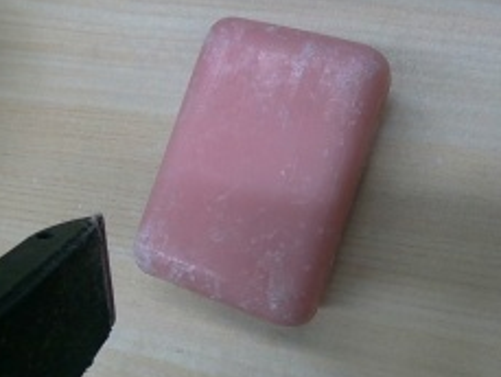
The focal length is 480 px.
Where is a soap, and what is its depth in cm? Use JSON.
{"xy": [270, 167], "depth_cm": 12.2}
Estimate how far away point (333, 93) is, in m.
0.120
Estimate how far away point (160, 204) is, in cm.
12.8
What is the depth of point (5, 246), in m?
0.173
